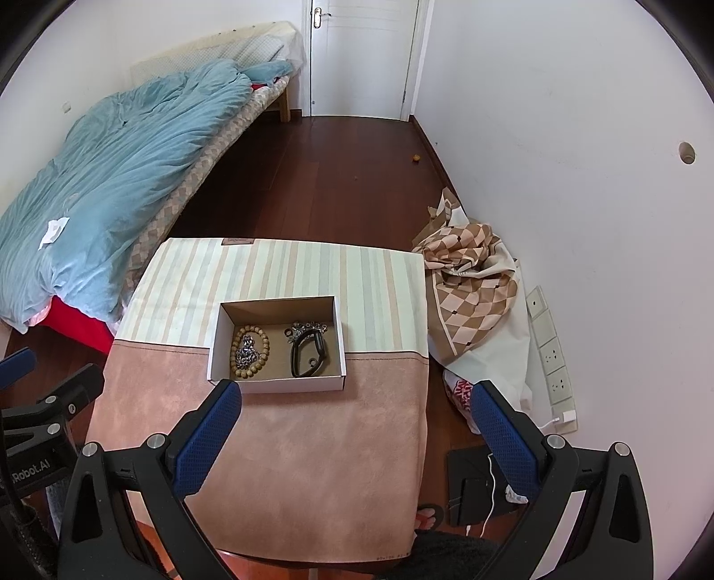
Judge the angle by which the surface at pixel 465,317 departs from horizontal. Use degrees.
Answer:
25°.
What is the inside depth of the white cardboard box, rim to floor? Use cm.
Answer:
7 cm.
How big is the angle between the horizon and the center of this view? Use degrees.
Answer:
55°.
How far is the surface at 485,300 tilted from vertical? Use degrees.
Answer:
46°.
